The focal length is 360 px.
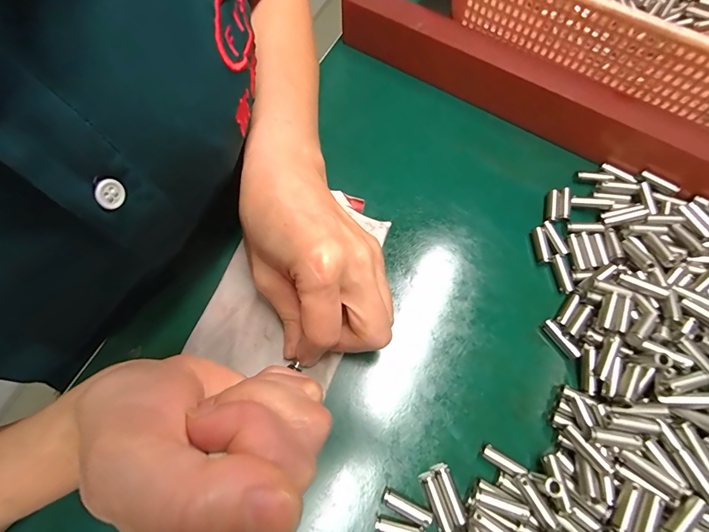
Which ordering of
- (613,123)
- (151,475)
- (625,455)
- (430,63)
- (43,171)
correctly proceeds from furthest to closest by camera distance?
(430,63), (613,123), (625,455), (43,171), (151,475)

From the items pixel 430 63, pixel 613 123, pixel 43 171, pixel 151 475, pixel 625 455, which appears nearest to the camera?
pixel 151 475

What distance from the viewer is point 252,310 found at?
213 millimetres

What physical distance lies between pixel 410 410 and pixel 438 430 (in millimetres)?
18

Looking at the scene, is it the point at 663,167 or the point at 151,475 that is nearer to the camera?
the point at 151,475

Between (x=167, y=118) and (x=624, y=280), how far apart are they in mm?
249

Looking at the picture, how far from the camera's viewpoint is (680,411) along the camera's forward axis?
0.181 m

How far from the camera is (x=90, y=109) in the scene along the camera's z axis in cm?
11.4

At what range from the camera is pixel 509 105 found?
272mm

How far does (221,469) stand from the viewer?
0.284 ft

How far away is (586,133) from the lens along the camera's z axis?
0.254 metres

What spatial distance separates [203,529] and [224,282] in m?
0.157

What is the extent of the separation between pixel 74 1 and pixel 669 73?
0.320 m

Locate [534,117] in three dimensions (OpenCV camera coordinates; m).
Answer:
(0.133, -0.110, 0.266)

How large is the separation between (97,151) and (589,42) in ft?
0.991

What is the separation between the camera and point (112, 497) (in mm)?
85

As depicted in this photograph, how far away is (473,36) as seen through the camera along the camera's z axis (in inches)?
10.36

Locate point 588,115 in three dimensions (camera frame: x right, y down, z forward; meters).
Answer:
(0.158, -0.101, 0.243)

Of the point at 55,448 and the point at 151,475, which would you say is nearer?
the point at 151,475

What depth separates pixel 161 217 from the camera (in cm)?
15.4

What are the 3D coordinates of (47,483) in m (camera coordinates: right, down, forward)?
(-0.109, 0.078, 0.128)

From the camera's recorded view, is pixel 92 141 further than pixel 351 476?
No

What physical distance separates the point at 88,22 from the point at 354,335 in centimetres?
15.3
